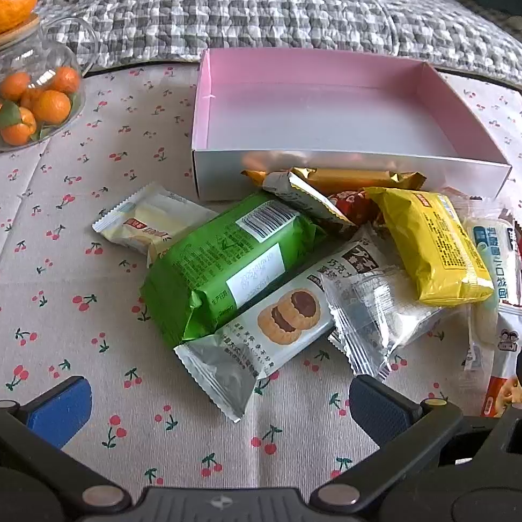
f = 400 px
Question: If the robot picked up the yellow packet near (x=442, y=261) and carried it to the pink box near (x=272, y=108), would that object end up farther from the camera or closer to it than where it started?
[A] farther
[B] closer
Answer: [A] farther

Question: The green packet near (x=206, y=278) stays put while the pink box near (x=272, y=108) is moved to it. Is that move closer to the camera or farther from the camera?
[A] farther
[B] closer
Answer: [B] closer

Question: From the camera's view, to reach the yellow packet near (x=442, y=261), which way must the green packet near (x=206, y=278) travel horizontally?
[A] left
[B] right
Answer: [B] right

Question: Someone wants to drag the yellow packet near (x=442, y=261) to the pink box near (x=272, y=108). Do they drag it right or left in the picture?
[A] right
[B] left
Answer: [B] left

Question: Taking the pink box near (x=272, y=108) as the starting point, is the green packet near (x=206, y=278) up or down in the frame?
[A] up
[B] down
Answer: [B] down

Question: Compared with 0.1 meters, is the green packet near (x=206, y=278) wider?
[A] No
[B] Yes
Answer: [A] No

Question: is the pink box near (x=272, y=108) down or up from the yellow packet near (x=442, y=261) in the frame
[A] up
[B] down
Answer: [A] up

